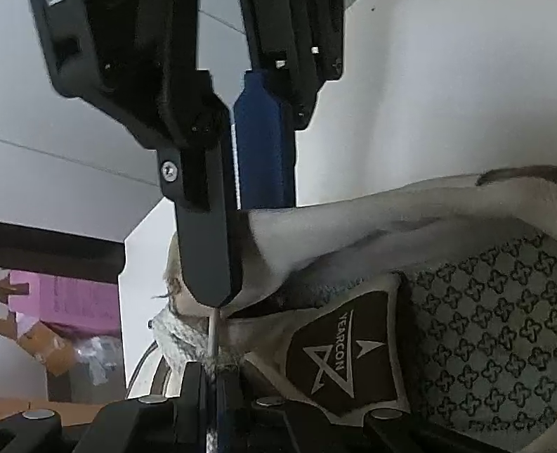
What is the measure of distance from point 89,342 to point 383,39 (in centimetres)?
90.9

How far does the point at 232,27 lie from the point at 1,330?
2.685 feet

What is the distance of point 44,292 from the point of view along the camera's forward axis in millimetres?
933

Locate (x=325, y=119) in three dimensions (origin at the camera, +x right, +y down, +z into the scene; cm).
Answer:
(2.2, -4.7, 23.3)

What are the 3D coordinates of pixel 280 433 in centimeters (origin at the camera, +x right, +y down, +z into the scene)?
(0.1, 3.9, 9.4)

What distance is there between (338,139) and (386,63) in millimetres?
39

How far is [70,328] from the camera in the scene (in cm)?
96.8

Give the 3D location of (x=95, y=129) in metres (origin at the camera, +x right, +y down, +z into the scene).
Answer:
(-0.274, -0.149, 0.757)

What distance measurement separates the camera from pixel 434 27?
19.6cm

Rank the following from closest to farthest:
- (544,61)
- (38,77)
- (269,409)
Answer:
(269,409), (544,61), (38,77)

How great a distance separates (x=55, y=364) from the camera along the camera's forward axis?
0.988m

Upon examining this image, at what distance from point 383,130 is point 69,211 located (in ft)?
2.687

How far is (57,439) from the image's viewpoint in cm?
8.2

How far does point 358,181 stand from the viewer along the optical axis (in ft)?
0.699

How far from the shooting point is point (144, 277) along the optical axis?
33.0cm

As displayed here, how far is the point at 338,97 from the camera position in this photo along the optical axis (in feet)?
0.754

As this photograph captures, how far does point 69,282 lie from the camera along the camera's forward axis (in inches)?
38.57

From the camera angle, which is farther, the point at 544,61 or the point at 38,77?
the point at 38,77

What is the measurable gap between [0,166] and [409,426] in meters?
0.831

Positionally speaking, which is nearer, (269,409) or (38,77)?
(269,409)

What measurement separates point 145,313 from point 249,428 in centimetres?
23.5

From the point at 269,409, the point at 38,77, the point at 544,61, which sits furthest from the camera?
the point at 38,77
